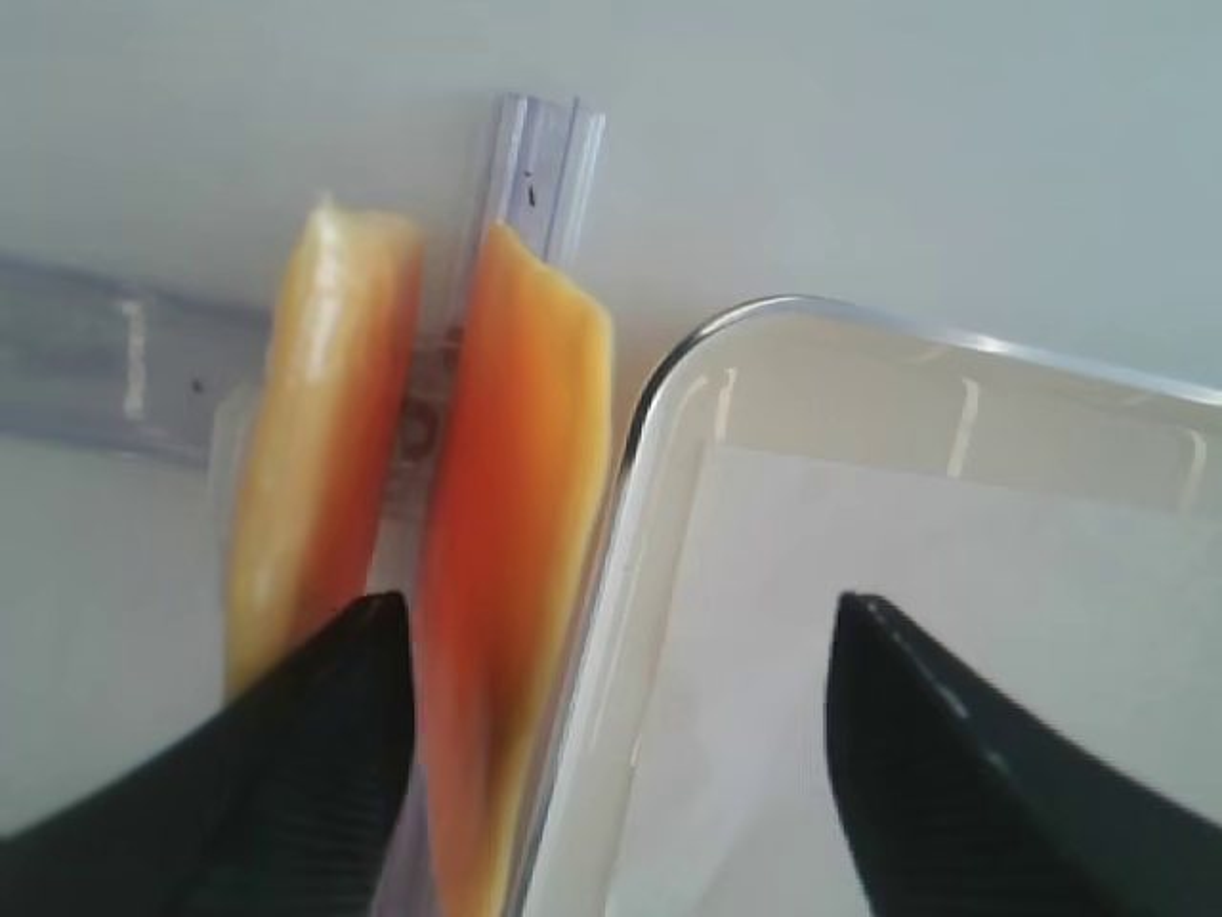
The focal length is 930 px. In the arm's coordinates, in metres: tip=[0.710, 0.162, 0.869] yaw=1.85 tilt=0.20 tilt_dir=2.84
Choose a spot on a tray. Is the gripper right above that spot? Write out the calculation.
Tray: pixel (659, 421)
Going straight down, the gripper lands at: (573, 471)
Error right in the picture ≈ 0.018 m
Error up in the picture ≈ 0.012 m
Picture right, in the arm's axes = (cos(yaw), sin(yaw)) = (cos(1.85), sin(1.85)) = (-0.276, 0.961)
Picture up, in the arm's axes = (-sin(yaw), cos(yaw)) = (-0.961, -0.276)
Move = error right × picture right + error up × picture up = 0.018 × (-0.276, 0.961) + 0.012 × (-0.961, -0.276) = (-0.017, 0.014) m
Goal = tip + move = (0.710, 0.162) + (-0.017, 0.014) = (0.693, 0.176) m
Distance to move = √((-0.017)² + 0.014²) = 0.022 m
Lined up (within 0.02 m)? 0.022 ≥ 0.02, so no
